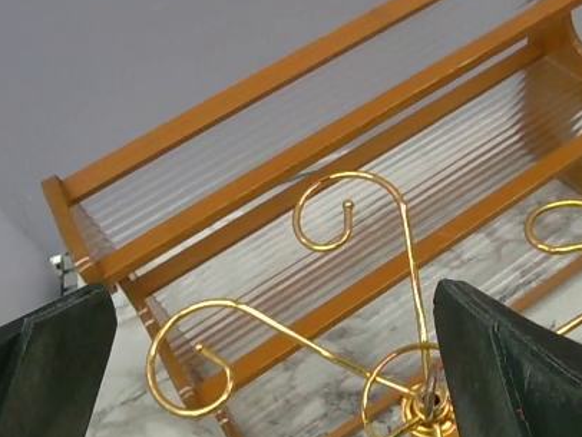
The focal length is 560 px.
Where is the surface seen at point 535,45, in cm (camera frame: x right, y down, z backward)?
(25.5, -18.1, -58.0)

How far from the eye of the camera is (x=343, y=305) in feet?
1.488

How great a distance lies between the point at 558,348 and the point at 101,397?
61.4cm

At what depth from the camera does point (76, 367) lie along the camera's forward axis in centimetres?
12.3

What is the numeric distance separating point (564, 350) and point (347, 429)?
0.463 meters

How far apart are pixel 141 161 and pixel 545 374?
36.0 cm

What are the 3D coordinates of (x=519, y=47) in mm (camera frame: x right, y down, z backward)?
(241, -179, -585)

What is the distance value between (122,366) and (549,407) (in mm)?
621

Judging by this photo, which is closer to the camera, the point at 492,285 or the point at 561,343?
the point at 561,343

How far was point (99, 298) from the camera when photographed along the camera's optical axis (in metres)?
0.138

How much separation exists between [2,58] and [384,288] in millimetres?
434

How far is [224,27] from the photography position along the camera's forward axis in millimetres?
597

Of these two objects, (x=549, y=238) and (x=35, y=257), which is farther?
(x=35, y=257)

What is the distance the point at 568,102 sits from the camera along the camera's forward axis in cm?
57.8

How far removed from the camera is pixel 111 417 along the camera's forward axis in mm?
606

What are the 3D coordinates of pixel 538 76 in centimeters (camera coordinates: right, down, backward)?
(26.3, -15.1, -59.1)

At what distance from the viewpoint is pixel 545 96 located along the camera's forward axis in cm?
59.3

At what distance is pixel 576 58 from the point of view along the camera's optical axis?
0.548 m

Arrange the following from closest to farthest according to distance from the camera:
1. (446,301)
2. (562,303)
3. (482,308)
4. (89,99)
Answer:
(482,308), (446,301), (562,303), (89,99)

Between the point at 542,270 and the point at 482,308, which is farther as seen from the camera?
the point at 542,270

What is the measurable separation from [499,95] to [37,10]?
46.2 centimetres

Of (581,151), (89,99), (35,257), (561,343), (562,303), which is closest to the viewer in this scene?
(561,343)

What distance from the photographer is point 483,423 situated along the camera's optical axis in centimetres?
11.2
